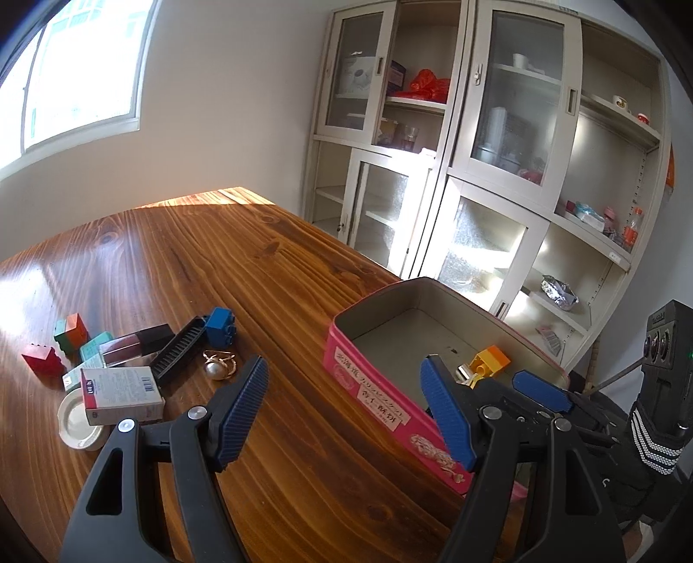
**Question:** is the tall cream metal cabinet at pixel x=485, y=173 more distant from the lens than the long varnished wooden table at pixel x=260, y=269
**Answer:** Yes.

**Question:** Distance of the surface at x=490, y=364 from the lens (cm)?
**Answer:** That's 25.4 cm.

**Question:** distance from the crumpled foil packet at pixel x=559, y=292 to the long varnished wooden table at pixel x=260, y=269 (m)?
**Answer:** approx 1.038 m

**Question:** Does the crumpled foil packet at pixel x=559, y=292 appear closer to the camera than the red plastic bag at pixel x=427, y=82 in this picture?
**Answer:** Yes.

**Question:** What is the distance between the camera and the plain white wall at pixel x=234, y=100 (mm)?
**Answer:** The camera is 976 mm from the plain white wall at pixel x=234, y=100.

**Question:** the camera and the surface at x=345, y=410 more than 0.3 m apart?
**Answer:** No.

